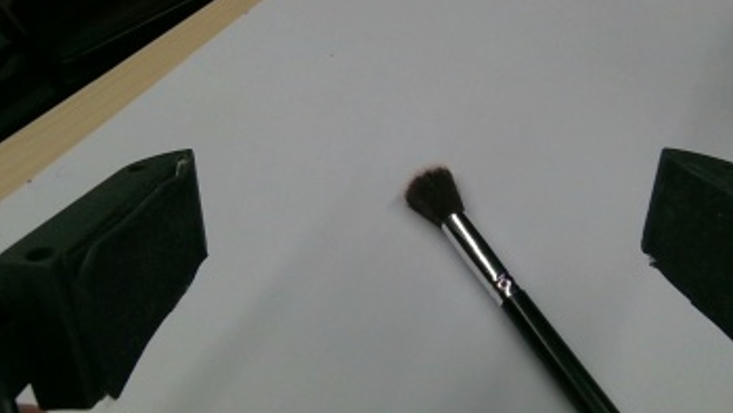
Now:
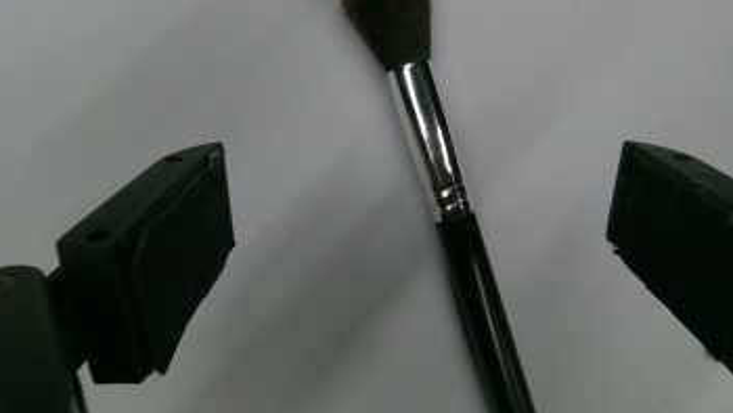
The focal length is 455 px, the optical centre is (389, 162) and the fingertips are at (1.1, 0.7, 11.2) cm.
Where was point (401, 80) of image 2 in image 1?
[450, 225]
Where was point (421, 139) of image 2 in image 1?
[472, 253]
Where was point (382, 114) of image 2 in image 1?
[445, 255]
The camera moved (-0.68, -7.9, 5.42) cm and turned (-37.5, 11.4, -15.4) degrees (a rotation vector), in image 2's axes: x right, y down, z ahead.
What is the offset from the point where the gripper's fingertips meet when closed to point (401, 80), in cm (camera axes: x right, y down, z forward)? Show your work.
Match in image 1: (450, 225)
Lens distortion: small
With the camera's turn undone = (450, 225) rotated by (37.5, -11.4, 15.4) degrees = (382, -90)
Parallax in y = -90 - 80 = -170 px
Pixels from centre = -90 - 162 = -252 px
Depth = (focal length * move down - pixels from centre * move ahead) / parallax = (455 * (-7.9) - (-252) * 5.42) / (-170) = (-3594.5 - (-1365.84)) / (-170) = -2228.66 / (-170) = 13.1 cm
Right of the camera = (x - centre x) * depth / focal length = (401 - 389) * 13.1 / 455 = 0.3 cm
Down from the camera = (y - centre y) * depth / focal length = (80 - 162) * 13.1 / 455 = -2.4 cm
Offset = (right, down, depth) - fingertips = (0.3, -2.4, 13.1) - (1.1, 0.7, 11.2) = (-0.8, -3.1, 1.9) cm
Is that point where the fingertips would close? no
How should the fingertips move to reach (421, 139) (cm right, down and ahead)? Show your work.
Match in image 1: (472, 253)
Lens distortion: small
With the camera's turn undone = (472, 253) rotated by (37.5, -11.4, 15.4) degrees = (396, -50)
Parallax in y = -50 - 139 = -189 px
Pixels from centre = -50 - 162 = -212 px
Depth = (focal length * move down - pixels from centre * move ahead) / parallax = (455 * (-7.9) - (-212) * 5.42) / (-189) = (-3594.5 - (-1149.04)) / (-189) = -2445.46 / (-189) = 12.9 cm
Right of the camera = (x - centre x) * depth / focal length = (421 - 389) * 12.9 / 455 = 0.9 cm
Down from the camera = (y - centre y) * depth / focal length = (139 - 162) * 12.9 / 455 = -0.7 cm
Offset = (right, down, depth) - fingertips = (0.9, -0.7, 12.9) - (1.1, 0.7, 11.2) = (-0.2, -1.4, 1.7) cm
Is that point where the fingertips would close? no
